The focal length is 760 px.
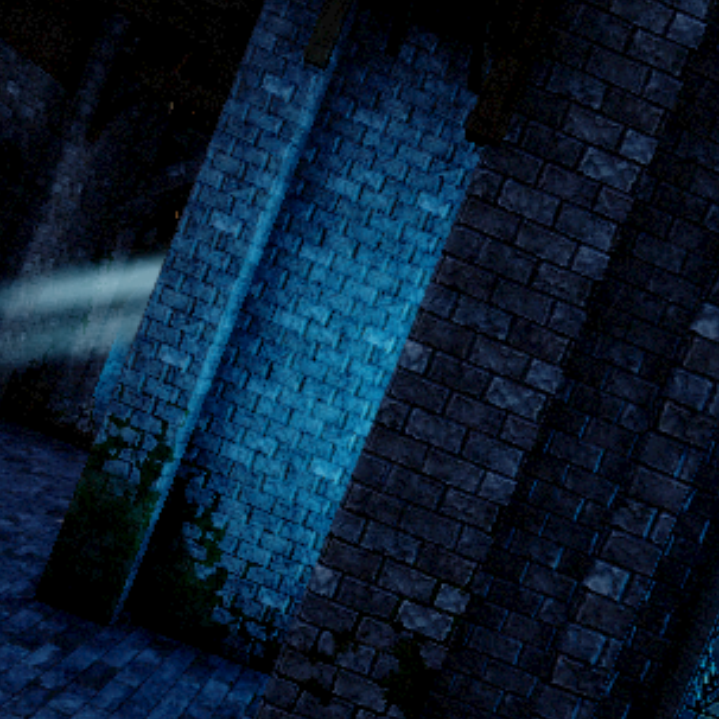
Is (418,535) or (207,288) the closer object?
(418,535)

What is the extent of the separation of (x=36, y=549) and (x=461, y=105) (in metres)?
7.22

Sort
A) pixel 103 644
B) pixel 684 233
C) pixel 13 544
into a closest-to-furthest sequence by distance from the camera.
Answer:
1. pixel 684 233
2. pixel 103 644
3. pixel 13 544

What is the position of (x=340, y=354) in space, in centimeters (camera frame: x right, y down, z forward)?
(-16, -4, 838)

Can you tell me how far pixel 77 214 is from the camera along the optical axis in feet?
53.2

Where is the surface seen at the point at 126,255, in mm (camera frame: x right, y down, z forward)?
(-5078, -2288, 18265)

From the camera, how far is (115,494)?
833 cm

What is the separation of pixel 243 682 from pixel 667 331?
583 centimetres

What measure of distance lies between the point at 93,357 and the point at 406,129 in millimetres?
12428

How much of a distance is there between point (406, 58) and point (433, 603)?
5957 millimetres

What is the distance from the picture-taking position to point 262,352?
8.47 metres

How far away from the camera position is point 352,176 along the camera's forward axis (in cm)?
839

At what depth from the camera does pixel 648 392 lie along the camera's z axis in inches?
201

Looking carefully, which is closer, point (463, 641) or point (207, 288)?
point (463, 641)

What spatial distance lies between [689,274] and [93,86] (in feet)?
40.6

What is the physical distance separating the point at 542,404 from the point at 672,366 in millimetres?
1136

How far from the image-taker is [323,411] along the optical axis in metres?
8.39

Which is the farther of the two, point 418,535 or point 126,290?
point 126,290

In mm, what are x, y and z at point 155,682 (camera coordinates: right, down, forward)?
(-1947, 3164, 7561)

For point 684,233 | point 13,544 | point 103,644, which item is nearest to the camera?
point 684,233

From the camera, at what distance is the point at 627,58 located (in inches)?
184

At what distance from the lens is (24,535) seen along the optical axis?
10018mm

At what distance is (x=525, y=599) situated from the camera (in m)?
5.19
